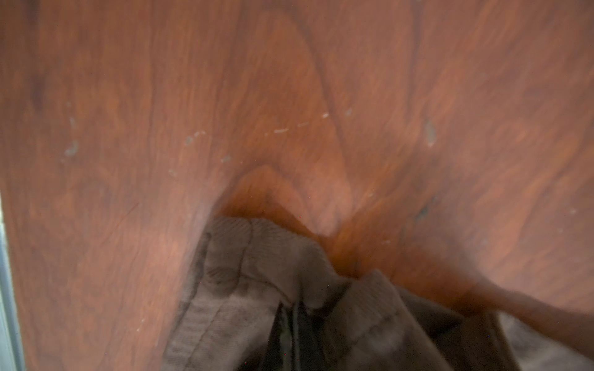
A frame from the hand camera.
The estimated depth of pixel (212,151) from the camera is 0.069 m.
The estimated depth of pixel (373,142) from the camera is 0.066 m.
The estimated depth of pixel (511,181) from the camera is 0.070 m.
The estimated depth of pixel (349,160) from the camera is 0.069 m.
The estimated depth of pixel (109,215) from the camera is 0.080 m.
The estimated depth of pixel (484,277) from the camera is 0.087 m.
